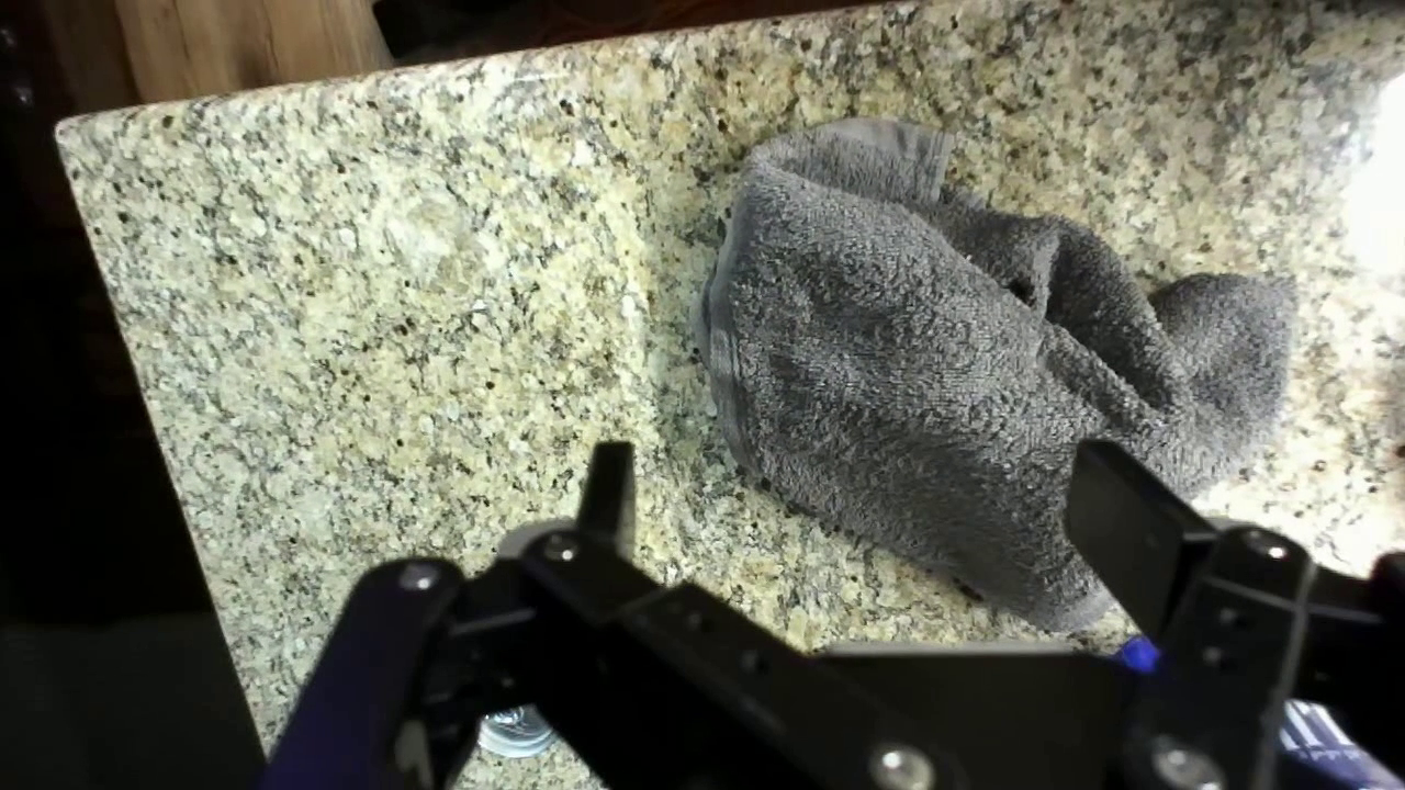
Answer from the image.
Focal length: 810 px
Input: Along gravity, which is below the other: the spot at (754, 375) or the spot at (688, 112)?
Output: the spot at (688, 112)
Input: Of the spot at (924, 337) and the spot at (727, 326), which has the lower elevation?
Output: the spot at (727, 326)
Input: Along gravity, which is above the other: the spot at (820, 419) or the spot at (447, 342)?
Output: the spot at (820, 419)
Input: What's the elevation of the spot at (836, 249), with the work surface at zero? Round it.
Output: 8 cm
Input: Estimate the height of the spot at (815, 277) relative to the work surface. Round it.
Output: 7 cm
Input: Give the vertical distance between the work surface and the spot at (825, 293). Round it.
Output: 8 cm
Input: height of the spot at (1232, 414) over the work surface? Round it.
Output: 9 cm
